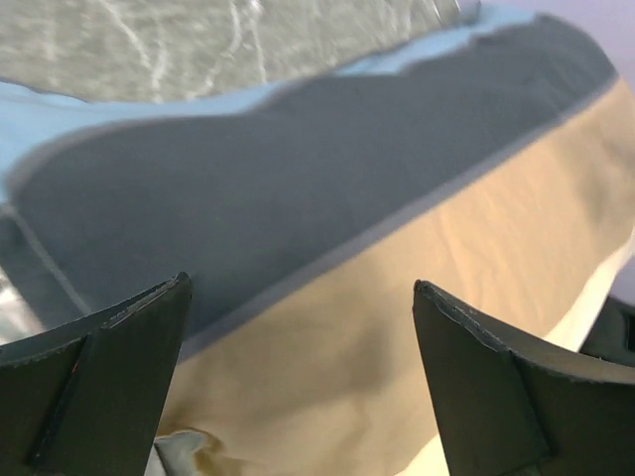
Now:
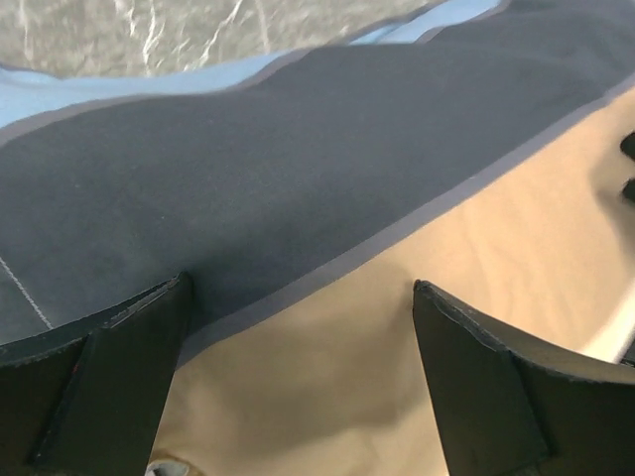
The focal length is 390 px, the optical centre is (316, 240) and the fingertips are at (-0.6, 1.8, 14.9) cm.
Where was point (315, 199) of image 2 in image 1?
[315, 200]
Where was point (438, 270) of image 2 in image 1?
[418, 263]
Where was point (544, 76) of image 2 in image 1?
[505, 104]
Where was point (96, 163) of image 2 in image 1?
[134, 171]
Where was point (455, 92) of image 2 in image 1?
[427, 115]
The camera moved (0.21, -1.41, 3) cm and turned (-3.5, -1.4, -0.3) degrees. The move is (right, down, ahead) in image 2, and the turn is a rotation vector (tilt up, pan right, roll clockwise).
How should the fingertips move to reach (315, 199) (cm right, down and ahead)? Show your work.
In image 1: (315, 200)
Lens distortion: small
Without the rotation = (315, 200) rotated by (3.5, 1.4, 0.3) degrees = (325, 176)
Disparity in y = 176 - 199 = -23 px
Pixels from centre = 176 - 240 = -64 px
Depth = (focal length * move down - pixels from centre * move ahead) / disparity = (390 * (-1.41) - (-64) * 3) / (-23) = (-549.9 - (-192)) / (-23) = -357.9 / (-23) = 15.6 cm
Right of the camera = (x - centre x) * depth / focal length = (315 - 316) * 15.6 / 390 = 0.0 cm
Down from the camera = (y - centre y) * depth / focal length = (199 - 240) * 15.6 / 390 = -1.6 cm
From the fingertips = (right, down, depth) - fingertips = (0.0, -1.6, 15.6) - (-0.6, 1.8, 14.9) = (0.6, -3.4, 0.7) cm
Would the fingertips close on that exact spot? no
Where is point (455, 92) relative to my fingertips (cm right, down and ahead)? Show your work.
In image 1: (427, 115)
Lens distortion: small, but there's too little parallax to triangulate reliably
Estimated depth ≈ 21.0 cm
Right of the camera = (x - centre x) * depth / focal length = (455 - 316) * 21.0 / 390 = 7.5 cm
Down from the camera = (y - centre y) * depth / focal length = (92 - 240) * 21.0 / 390 = -8.0 cm
From the fingertips = (right, down, depth) - fingertips = (7.5, -8.0, 21.0) - (-0.6, 1.8, 14.9) = (8.1, -9.8, 6.1) cm
Would the fingertips close on that exact spot? no
